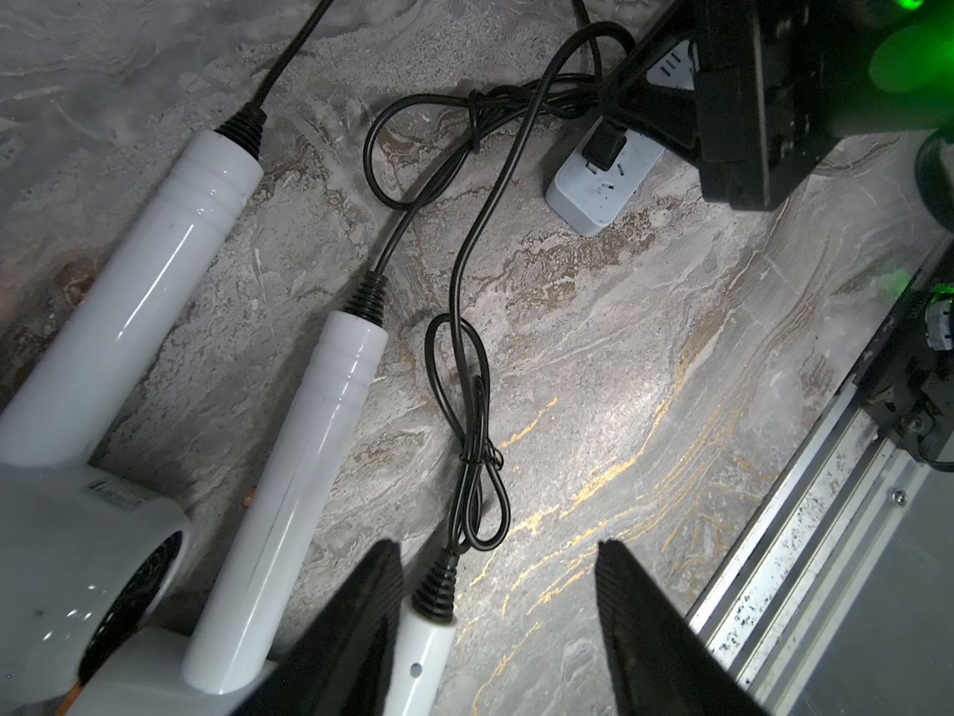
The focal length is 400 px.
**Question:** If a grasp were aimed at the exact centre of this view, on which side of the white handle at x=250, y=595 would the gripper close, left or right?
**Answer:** Right

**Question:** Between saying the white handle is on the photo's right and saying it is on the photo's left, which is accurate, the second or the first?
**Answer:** The second

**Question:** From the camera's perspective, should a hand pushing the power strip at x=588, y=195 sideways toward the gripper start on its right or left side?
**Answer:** Right

